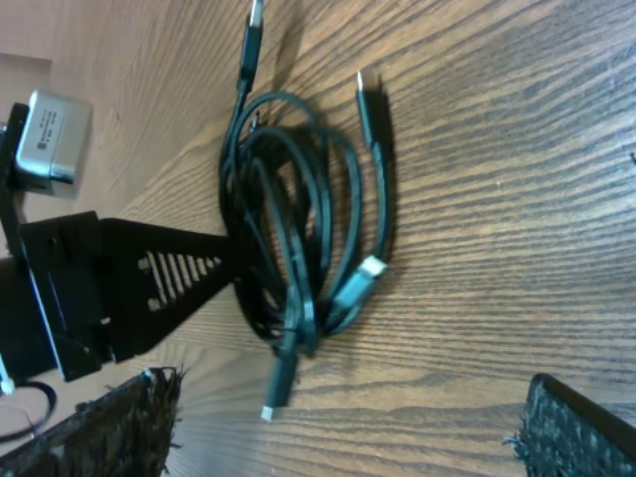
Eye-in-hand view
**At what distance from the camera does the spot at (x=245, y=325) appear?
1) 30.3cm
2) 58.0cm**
1)

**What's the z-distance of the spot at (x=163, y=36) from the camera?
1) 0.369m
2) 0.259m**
1)

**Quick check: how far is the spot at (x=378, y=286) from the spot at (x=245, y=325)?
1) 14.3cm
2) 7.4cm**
1)

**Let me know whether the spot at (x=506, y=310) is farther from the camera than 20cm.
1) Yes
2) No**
2)

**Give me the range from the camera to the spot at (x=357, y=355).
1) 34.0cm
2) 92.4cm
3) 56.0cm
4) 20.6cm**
4)

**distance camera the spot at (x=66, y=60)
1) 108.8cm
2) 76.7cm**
2)

